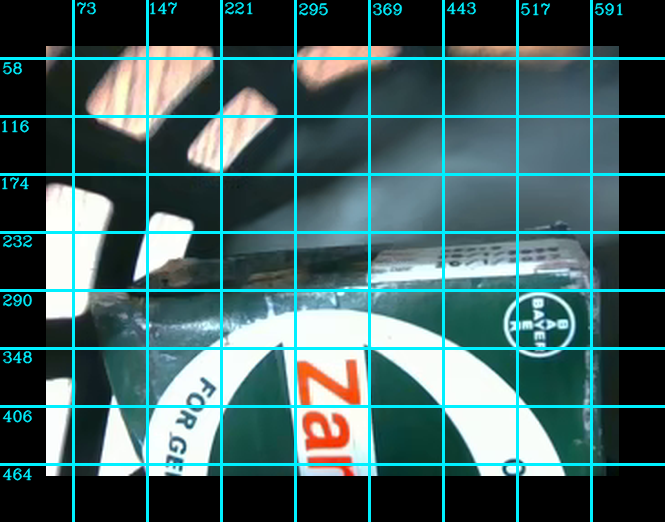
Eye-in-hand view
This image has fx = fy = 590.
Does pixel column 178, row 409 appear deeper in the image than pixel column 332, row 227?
Nope.
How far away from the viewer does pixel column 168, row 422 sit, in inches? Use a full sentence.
Pixel column 168, row 422 is at a depth of 3.1in.
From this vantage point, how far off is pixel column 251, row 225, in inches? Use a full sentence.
The distance from the camera to pixel column 251, row 225 is 6.2in.
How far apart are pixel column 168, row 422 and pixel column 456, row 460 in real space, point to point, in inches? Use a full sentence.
Going straight from pixel column 168, row 422 to pixel column 456, row 460 covers 1.5in.
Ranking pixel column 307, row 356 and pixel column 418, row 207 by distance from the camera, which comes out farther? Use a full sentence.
Seen from the camera, of pixel column 307, row 356 and pixel column 418, row 207 the further one is pixel column 418, row 207.
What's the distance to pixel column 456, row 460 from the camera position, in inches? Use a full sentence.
Along the camera's viewing axis, pixel column 456, row 460 is 2.9in out.
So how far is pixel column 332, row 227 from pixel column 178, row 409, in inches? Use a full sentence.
distance from pixel column 332, row 227 to pixel column 178, row 409 is roughly 3.2in
